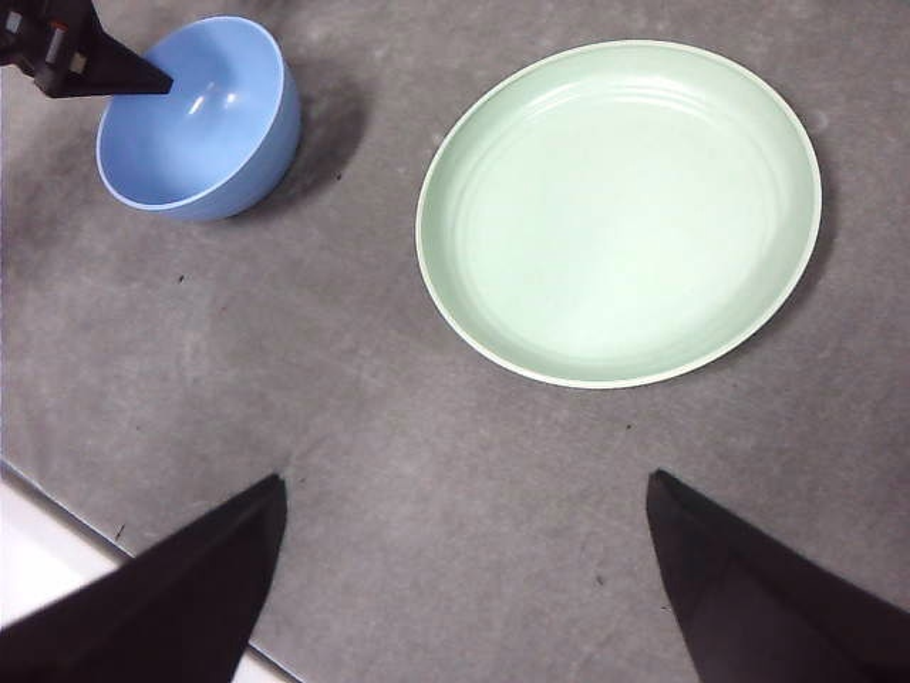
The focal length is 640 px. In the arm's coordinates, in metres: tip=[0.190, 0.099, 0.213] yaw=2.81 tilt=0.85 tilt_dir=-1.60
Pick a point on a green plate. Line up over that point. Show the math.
Green plate: pixel (619, 214)
Where the gripper would land: (599, 578)
Error right in the image ≈ 0.026 m
Error up in the image ≈ 0.185 m
Image right, in the arm's axes = (cos(yaw), sin(yaw)) = (cos(2.81), sin(2.81)) = (-0.946, 0.326)
Image up, in the arm's axes = (-sin(yaw), cos(yaw)) = (-0.326, -0.946)
Move = error right × image right + error up × image up = 0.026 × (-0.946, 0.326) + 0.185 × (-0.326, -0.946) = (-0.085, -0.167) m
New position = tip + move = (0.190, 0.099) + (-0.085, -0.167) = (0.105, -0.068) m
Length of the move = √((-0.085)² + (-0.167)²) = 0.187 m
Lined up before the move (within 0.02 m)? 0.187 ≥ 0.02, so no
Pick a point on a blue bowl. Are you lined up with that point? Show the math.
Blue bowl: pixel (201, 120)
Where the gripper would land: (599, 578)
Error right in the image ≈ -0.245 m
Error up in the image ≈ 0.297 m
Image right, in the arm's axes = (cos(yaw), sin(yaw)) = (cos(2.81), sin(2.81)) = (-0.946, 0.326)
Image up, in the arm's axes = (-sin(yaw), cos(yaw)) = (-0.326, -0.946)
Move = error right × image right + error up × image up = -0.245 × (-0.946, 0.326) + 0.297 × (-0.326, -0.946) = (0.135, -0.361) m
New position = tip + move = (0.190, 0.099) + (0.135, -0.361) = (0.325, -0.262) m
Length of the move = √(0.135² + (-0.361)²) = 0.385 m
Lined up (within 0.02 m)? 0.385 ≥ 0.02, so no
